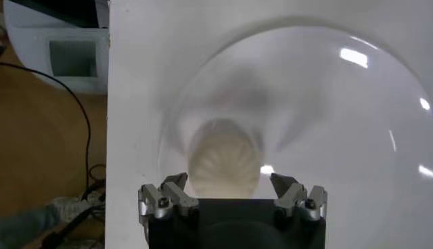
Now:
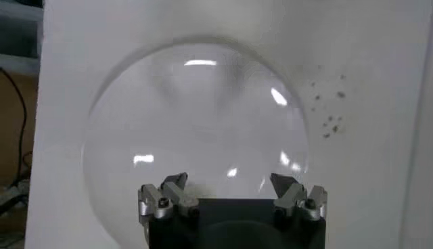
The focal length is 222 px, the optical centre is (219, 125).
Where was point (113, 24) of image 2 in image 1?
[180, 19]
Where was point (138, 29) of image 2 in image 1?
[208, 21]
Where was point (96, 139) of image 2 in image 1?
[171, 153]
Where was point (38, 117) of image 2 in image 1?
[110, 132]
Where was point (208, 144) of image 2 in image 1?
[301, 151]
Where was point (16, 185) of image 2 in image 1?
[86, 198]
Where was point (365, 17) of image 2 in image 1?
out of view
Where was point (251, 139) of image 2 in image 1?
[356, 142]
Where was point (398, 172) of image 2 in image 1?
out of view
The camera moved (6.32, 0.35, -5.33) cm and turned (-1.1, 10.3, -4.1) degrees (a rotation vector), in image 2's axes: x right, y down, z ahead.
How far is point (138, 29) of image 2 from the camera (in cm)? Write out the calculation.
Match in image 1: (208, 21)
Lens distortion: small
Without the rotation = (208, 21) rotated by (1.1, -10.3, 4.1) degrees = (175, 11)
Disparity in x = 175 − 138 = 37 px
Pixels from centre = 175 − 219 = -44 px
Depth = (focal length × move right − pixels from centre × move ahead) / disparity = (222 × 6.32 − (-44) × (-5.33)) / 37 = (1403.04 − 234.52) / 37 = 1168.52 / 37 = 31.6 cm
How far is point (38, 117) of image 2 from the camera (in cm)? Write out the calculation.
Match in image 1: (110, 132)
Lens distortion: small
Without the rotation = (110, 132) rotated by (1.1, -10.3, 4.1) degrees = (55, 118)
Disparity in x = 55 − 38 = 17 px
Pixels from centre = 55 − 219 = -164 px
Depth = (focal length × move right − pixels from centre × move ahead) / disparity = (222 × 6.32 − (-164) × (-5.33)) / 17 = (1403.04 − 874.12) / 17 = 528.92 / 17 = 31.1 cm
